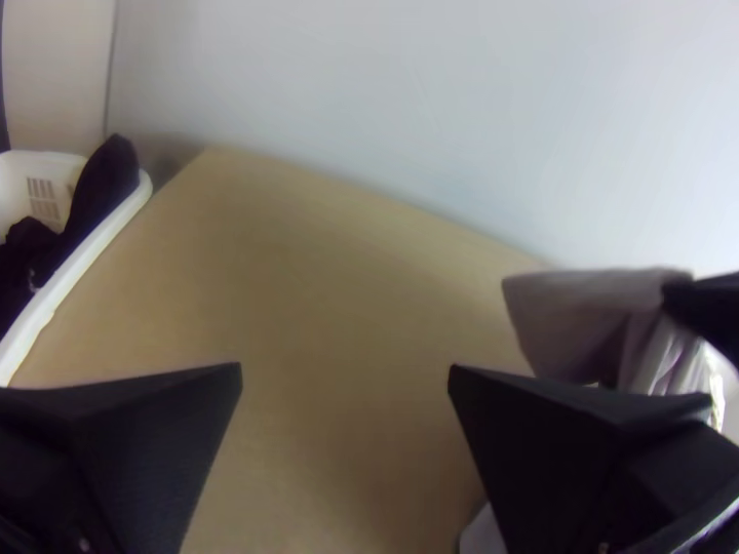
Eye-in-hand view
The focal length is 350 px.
Operator: Quick one: depth of the point at (216, 31) (cm)? Round it. Digits only.
Robot: 47
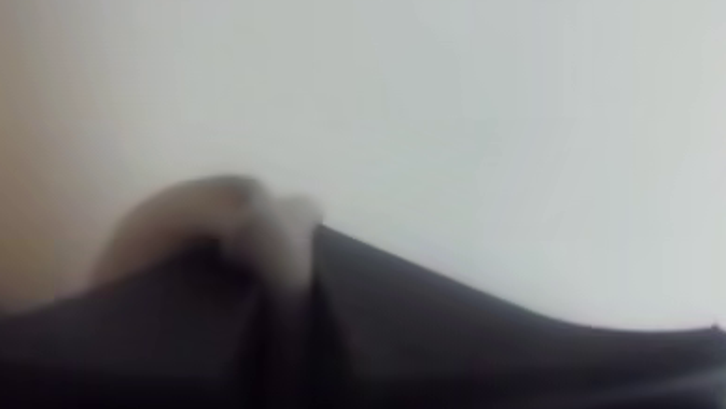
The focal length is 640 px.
Operator: Quick one: depth of the point at (221, 38) (cm)? Round it. Digits only.
Robot: 57
